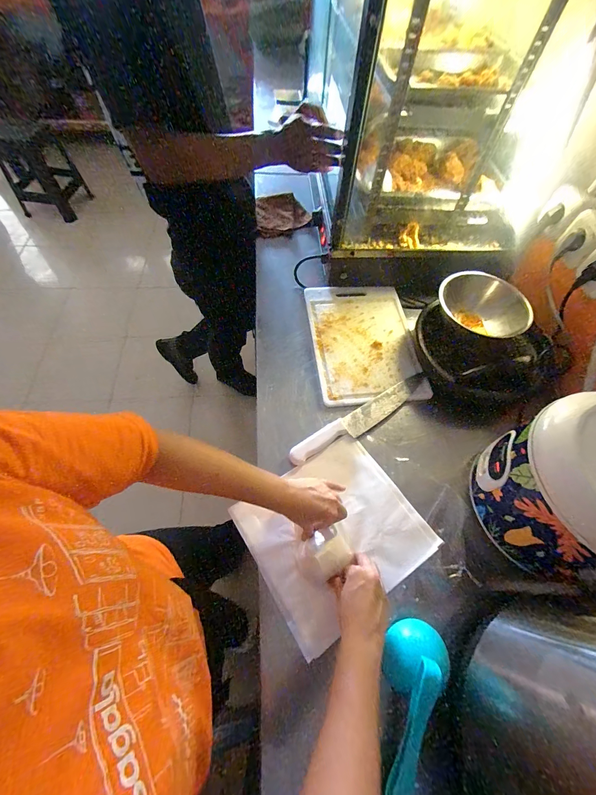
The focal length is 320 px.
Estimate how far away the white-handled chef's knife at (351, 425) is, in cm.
65.6
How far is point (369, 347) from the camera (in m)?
0.756
